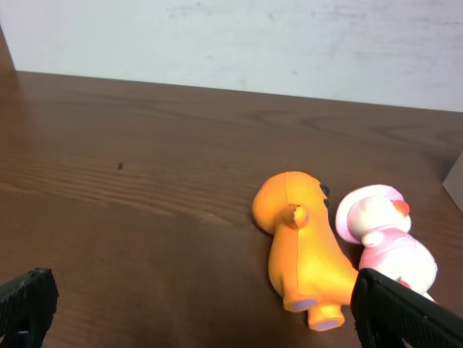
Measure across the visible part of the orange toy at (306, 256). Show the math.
Actual size ≈ 13.1 cm
Endpoints: (278, 175), (332, 327)
Size in the image = √((332 − 278)² + (327 − 175)²) = 161 px
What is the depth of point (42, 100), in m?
0.564
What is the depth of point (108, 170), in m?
0.398
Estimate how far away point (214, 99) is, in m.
0.573
